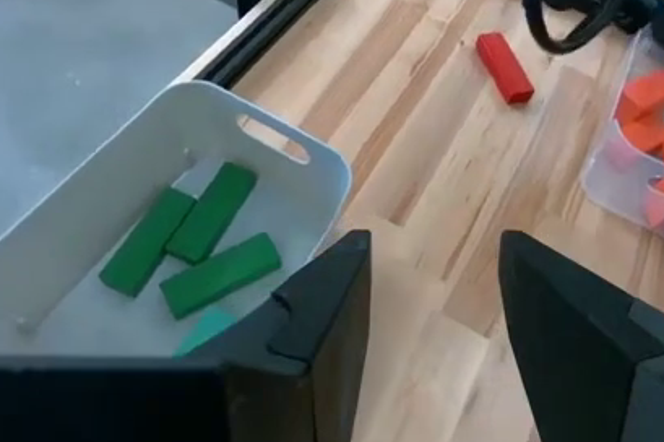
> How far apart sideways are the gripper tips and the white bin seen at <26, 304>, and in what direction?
It's 8.9 inches to the left.
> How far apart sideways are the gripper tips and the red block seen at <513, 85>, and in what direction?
It's 3.7 inches to the right.
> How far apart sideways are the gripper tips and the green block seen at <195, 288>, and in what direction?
It's 5.5 inches to the left.
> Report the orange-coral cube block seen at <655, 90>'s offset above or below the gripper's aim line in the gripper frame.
Shift 1.6 inches down.
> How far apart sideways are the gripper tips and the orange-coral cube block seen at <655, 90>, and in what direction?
It's 8.6 inches to the right.
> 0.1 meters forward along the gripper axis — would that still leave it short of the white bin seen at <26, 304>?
yes
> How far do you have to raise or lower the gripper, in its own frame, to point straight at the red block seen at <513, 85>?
The gripper should go 1.5 inches down.
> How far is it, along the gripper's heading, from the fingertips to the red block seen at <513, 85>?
14.7 inches or so.
